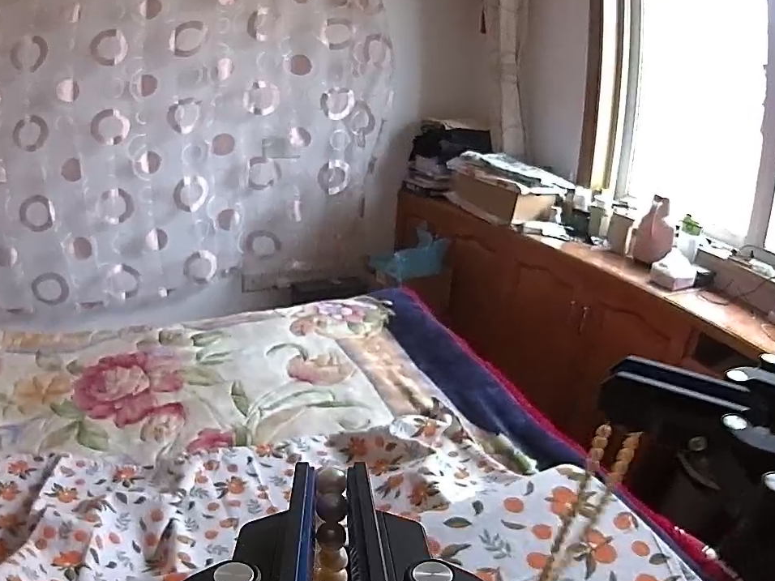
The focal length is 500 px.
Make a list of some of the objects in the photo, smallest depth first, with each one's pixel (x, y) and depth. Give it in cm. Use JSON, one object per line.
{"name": "pink vase", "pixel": [654, 236], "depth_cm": 133.9}
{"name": "wooden cabinet", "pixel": [555, 322], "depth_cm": 156.7}
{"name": "cardboard box", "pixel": [506, 202], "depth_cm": 170.4}
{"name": "blue plastic bag", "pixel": [426, 258], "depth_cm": 196.5}

